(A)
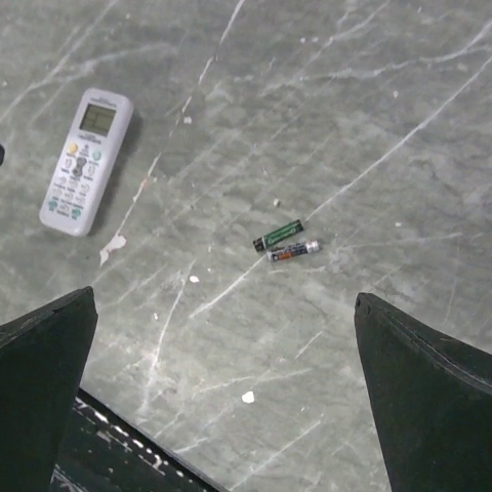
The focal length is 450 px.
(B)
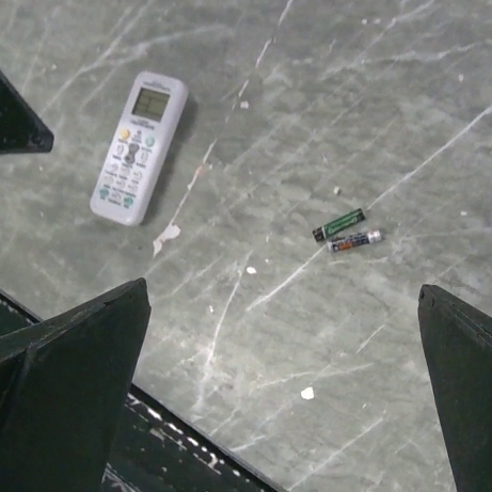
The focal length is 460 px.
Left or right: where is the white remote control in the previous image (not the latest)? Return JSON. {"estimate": "left"}
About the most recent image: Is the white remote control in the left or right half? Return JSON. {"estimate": "left"}
